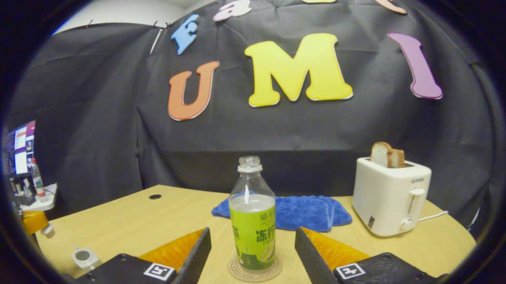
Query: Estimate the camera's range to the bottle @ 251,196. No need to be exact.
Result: 201 mm
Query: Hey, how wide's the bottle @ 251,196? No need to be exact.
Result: 57 mm
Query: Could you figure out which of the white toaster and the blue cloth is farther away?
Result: the blue cloth
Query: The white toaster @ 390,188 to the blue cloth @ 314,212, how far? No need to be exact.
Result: 214 mm
